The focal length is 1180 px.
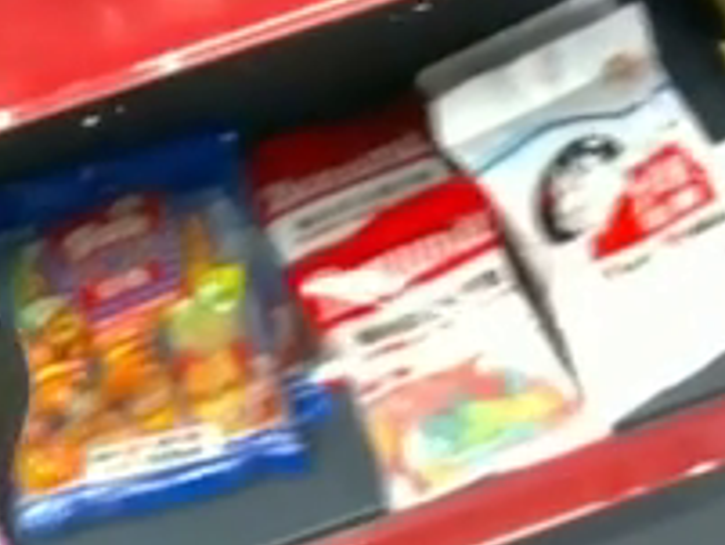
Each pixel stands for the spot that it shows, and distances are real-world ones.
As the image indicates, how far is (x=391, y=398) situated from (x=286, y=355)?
7.2 centimetres

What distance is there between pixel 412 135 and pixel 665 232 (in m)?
0.173

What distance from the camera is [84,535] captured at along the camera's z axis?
63.9 centimetres

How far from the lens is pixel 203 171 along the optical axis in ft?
2.417

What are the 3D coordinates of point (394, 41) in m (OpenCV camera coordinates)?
(0.022, -0.142, 0.762)

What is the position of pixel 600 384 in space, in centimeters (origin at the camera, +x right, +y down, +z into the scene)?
(13.1, 6.2, 63.8)

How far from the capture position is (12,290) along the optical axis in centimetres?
70.3

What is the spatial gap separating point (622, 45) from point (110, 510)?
399 mm

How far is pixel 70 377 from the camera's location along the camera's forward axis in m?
0.665

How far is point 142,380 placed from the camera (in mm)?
658

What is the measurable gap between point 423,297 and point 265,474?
0.429 ft

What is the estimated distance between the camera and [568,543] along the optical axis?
3.270 ft

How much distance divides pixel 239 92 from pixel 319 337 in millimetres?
180

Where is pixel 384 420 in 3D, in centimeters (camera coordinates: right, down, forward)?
(1.3, 8.2, 63.9)

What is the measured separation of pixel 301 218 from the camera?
724 millimetres

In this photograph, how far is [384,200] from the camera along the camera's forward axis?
0.704m

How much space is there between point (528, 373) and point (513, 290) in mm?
46

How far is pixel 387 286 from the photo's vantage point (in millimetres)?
655
